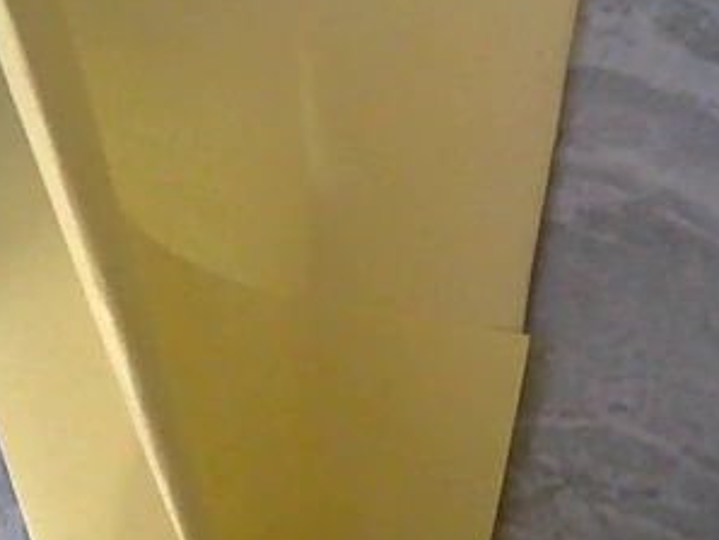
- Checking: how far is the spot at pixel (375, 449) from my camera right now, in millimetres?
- The depth is 97mm.
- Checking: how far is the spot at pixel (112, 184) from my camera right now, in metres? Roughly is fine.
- 0.12m or so.
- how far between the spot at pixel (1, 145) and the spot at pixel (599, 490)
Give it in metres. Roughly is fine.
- Approximately 0.10m.
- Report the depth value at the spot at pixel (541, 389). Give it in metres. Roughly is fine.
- Around 0.09m.
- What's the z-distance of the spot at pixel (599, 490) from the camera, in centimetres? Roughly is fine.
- I'd estimate 9cm.
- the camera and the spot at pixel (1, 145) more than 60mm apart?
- yes
